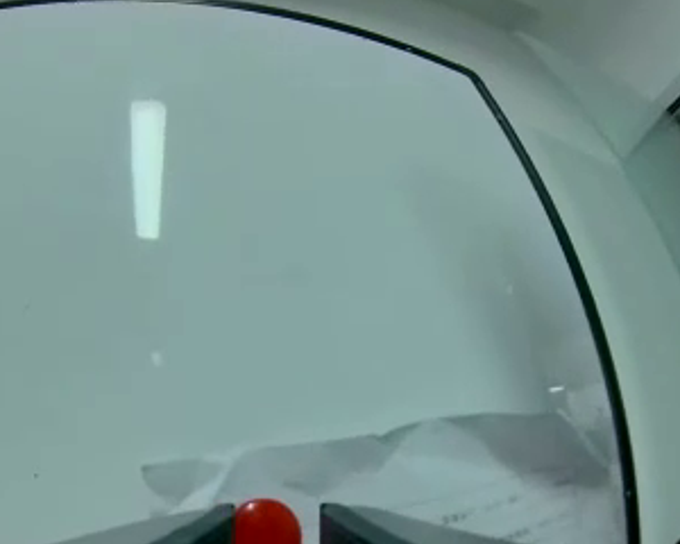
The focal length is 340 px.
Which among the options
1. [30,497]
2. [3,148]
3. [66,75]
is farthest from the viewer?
[66,75]

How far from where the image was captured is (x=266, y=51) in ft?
0.873

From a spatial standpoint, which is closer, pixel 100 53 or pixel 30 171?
pixel 30 171

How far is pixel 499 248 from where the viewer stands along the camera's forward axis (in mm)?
246

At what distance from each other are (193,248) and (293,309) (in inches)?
2.18

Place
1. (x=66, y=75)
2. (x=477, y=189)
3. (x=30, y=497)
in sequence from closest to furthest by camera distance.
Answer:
(x=30, y=497) → (x=66, y=75) → (x=477, y=189)

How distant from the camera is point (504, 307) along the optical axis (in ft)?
0.712

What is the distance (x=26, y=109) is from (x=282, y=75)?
0.181 meters

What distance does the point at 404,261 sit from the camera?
0.199m

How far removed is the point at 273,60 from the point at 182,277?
0.213 m

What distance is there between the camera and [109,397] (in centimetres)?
10.5

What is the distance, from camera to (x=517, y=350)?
20.4 cm

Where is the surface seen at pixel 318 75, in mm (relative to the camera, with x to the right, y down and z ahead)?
(-13, -161, 271)

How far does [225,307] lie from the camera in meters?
0.143

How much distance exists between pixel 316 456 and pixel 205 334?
0.227 feet

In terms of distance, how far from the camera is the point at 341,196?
0.206 m

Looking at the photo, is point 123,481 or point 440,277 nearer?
point 123,481

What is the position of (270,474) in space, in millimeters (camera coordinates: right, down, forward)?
(-25, 78, 115)

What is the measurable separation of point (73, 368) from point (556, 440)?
0.841ft

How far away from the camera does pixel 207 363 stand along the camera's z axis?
0.128m

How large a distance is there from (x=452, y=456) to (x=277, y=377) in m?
0.094

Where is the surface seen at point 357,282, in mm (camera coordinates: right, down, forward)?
(9, 5, 178)
